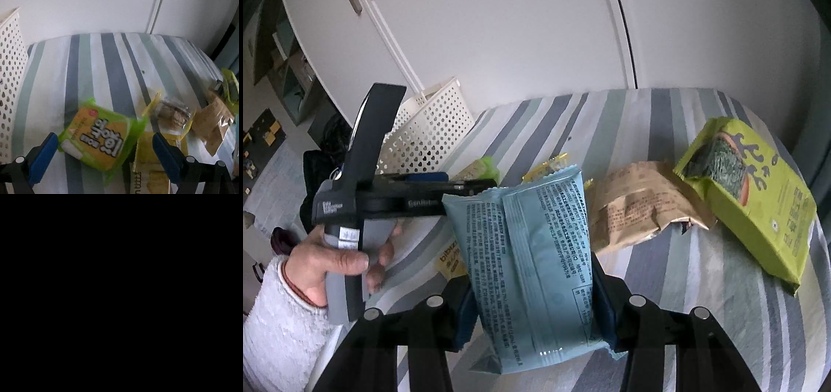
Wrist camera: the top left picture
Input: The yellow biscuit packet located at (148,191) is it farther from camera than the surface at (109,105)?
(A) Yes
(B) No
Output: (B) No
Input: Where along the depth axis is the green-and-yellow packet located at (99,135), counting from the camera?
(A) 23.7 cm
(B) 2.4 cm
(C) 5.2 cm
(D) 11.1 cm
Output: (D) 11.1 cm
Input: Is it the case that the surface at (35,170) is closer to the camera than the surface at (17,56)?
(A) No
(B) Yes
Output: (B) Yes
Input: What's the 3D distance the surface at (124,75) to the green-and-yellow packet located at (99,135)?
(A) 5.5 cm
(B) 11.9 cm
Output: (B) 11.9 cm
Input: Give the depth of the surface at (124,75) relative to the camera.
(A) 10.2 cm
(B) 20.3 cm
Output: (B) 20.3 cm
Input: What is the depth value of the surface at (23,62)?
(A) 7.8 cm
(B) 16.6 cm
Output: (B) 16.6 cm
